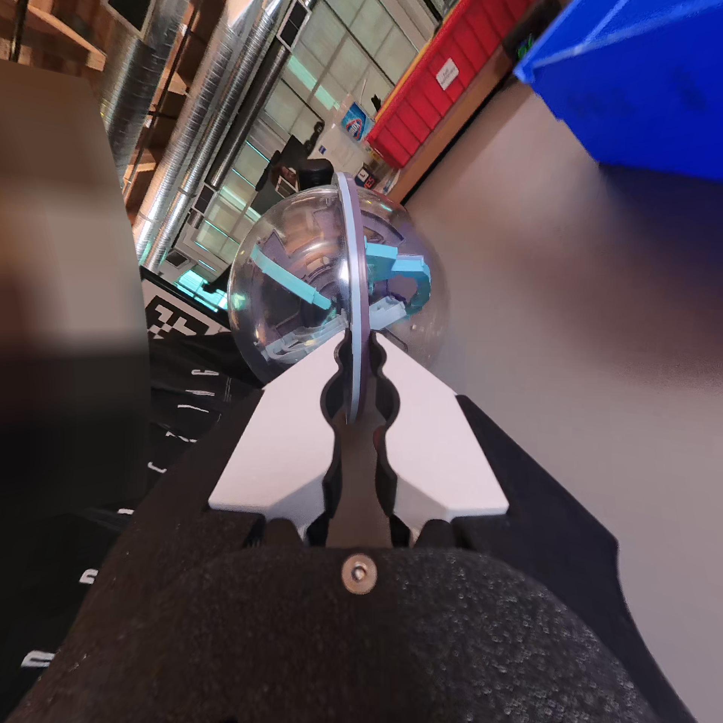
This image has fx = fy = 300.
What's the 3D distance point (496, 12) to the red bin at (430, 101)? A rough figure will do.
Roughly 17 centimeters.

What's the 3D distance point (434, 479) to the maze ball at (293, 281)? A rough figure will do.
Roughly 12 centimeters.

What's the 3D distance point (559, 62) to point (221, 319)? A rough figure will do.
Roughly 90 centimeters.

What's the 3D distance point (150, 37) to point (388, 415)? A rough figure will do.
Roughly 401 centimeters.

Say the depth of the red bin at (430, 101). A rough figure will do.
66 centimeters, roughly.

